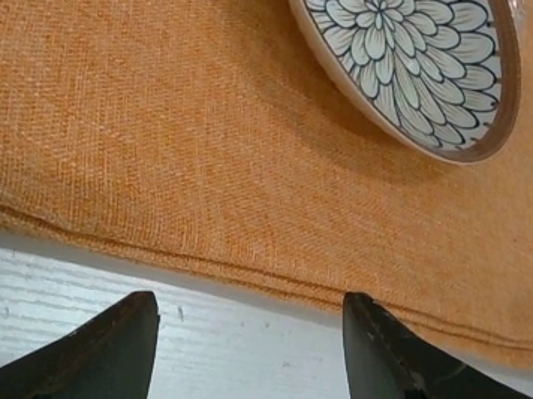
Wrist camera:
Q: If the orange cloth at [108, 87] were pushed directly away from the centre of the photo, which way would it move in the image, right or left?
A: Left
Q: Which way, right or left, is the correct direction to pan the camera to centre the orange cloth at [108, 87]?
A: Left
